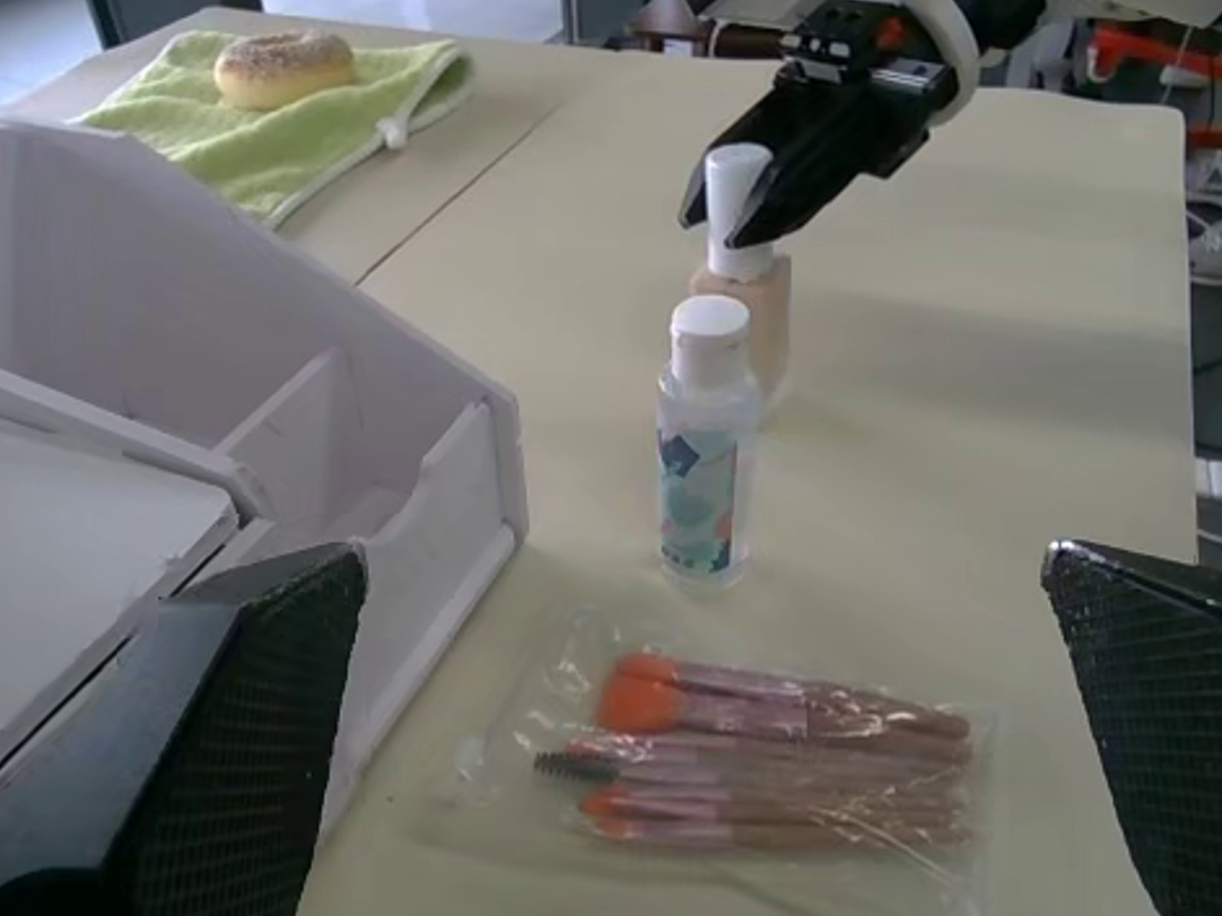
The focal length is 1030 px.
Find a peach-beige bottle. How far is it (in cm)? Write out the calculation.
Location: (756, 276)
Edges: (694, 278), (790, 278)
Span in the image = 790 − 694 = 96 px
Physical span ≈ 3.8 cm
Distance from the camera = focal length × physical span / span in the image = 1030 × 3.8 / 96 = 40.8 cm
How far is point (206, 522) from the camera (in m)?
0.211
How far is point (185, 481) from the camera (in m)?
0.220
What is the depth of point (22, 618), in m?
0.190
